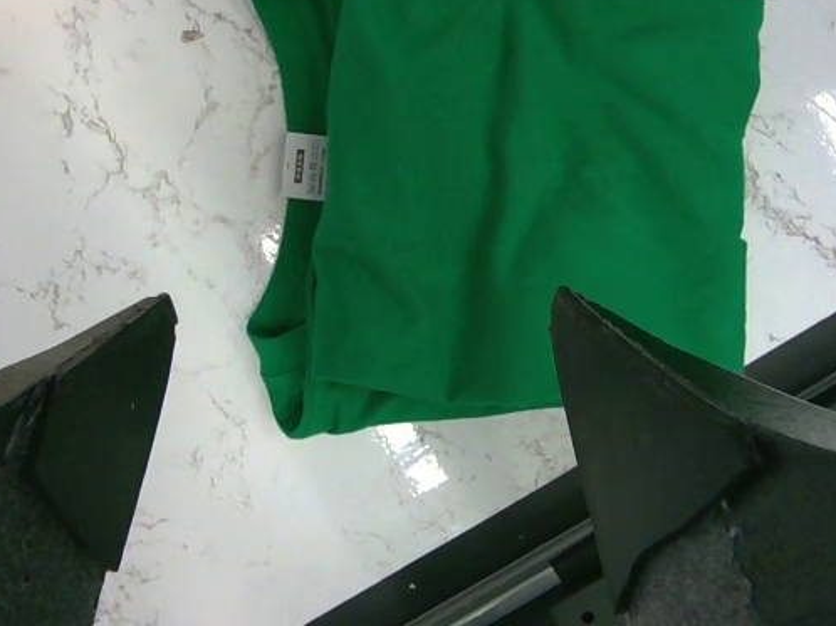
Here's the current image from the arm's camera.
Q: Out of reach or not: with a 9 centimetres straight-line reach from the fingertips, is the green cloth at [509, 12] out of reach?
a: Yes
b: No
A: a
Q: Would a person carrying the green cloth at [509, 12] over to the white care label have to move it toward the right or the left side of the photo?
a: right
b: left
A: b
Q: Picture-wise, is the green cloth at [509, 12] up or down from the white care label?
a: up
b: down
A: a
